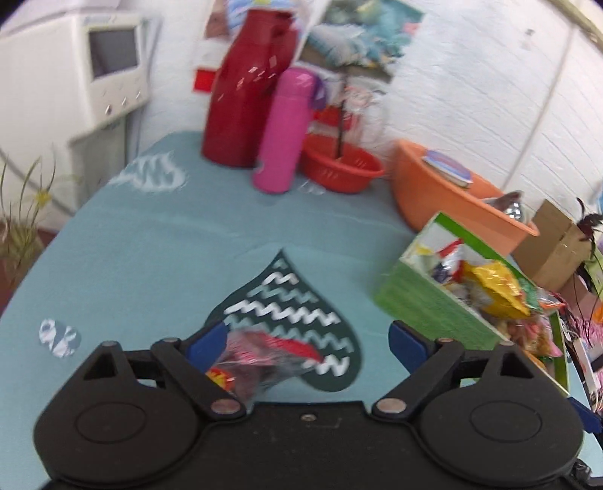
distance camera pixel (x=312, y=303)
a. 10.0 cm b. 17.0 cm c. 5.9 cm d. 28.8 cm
d
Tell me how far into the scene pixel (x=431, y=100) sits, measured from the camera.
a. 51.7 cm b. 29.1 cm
a
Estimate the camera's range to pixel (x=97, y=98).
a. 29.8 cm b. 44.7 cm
a
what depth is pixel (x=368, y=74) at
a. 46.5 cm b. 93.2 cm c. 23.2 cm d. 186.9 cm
a
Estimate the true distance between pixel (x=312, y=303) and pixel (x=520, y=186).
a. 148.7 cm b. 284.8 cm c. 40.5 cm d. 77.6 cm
d
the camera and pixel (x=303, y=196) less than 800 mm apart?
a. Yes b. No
a
